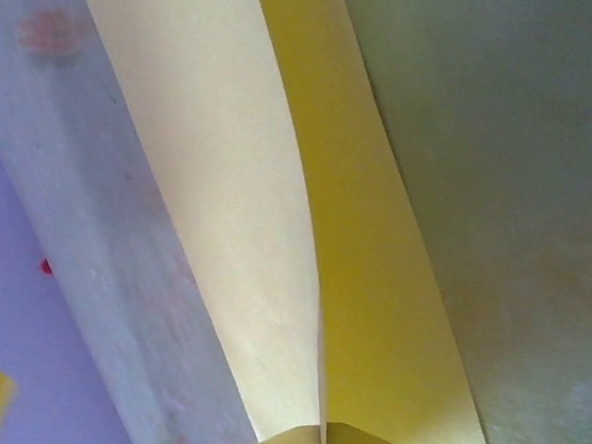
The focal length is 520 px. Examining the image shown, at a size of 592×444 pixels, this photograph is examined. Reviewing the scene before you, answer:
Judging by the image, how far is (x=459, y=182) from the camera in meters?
0.067

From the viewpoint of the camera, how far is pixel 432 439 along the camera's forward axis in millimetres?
89

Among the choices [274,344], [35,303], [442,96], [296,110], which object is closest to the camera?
[442,96]

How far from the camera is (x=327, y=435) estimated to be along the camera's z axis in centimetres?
8.3

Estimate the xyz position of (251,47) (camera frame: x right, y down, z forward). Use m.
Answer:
(-0.008, -0.030, 0.091)

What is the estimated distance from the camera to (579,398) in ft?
0.206

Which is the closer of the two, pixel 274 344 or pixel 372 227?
pixel 372 227

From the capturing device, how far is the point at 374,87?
73 mm

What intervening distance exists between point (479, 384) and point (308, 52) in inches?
2.23

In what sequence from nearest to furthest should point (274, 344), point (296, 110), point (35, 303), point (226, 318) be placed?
point (296, 110)
point (274, 344)
point (226, 318)
point (35, 303)

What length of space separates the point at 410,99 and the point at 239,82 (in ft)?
0.133

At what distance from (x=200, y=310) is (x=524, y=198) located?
13.9 centimetres

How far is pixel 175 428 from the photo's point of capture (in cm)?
32.1

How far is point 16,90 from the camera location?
325 mm

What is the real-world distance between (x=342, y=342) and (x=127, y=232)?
0.155 meters

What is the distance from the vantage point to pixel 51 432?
0.652 meters

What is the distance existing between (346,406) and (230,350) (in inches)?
3.03

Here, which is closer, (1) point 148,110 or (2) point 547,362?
(2) point 547,362

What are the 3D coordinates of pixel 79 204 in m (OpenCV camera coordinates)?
(-0.123, -0.010, 0.299)

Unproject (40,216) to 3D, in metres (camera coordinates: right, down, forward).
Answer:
(-0.234, -0.005, 0.482)

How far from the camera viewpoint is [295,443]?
0.081 meters

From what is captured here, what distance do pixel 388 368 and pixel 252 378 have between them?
3.09 inches
